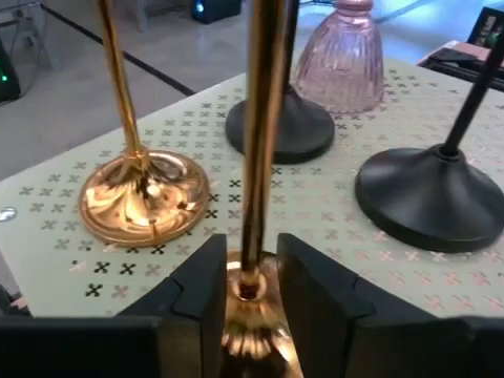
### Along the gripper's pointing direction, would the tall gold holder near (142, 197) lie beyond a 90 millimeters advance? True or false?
false

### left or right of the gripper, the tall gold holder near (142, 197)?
left

